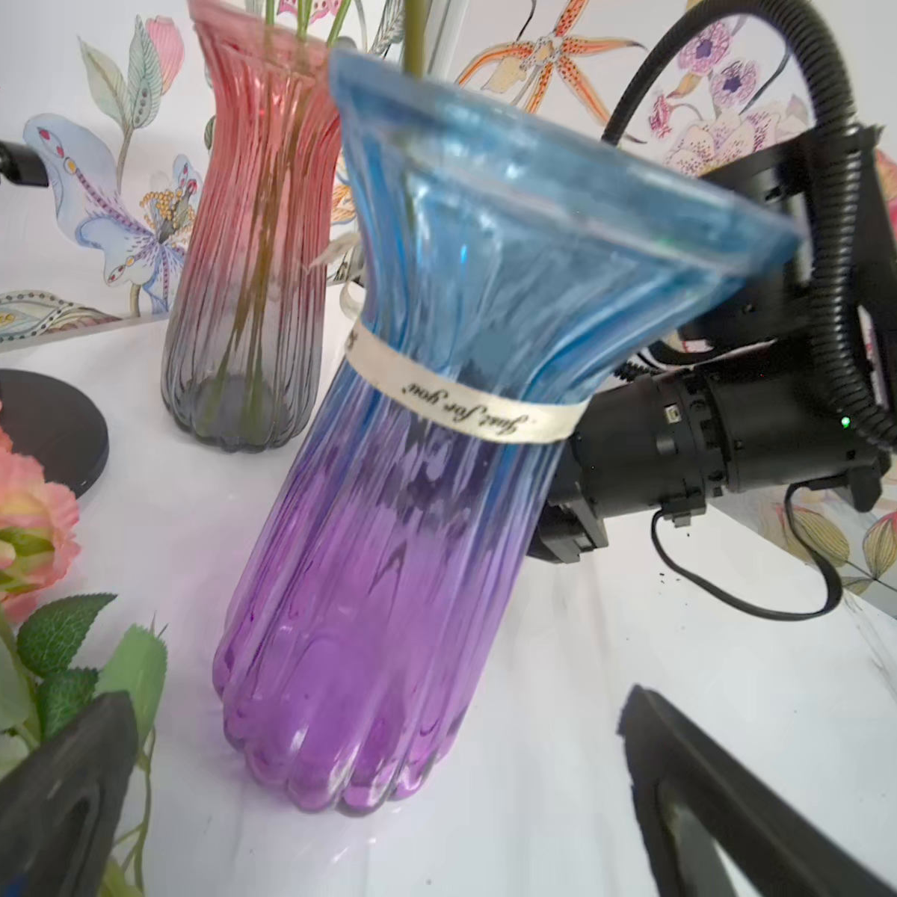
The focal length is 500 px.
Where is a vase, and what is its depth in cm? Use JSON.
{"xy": [245, 325], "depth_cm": 29.1}
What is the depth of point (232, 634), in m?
0.188
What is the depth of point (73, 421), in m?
0.288
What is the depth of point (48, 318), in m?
0.393
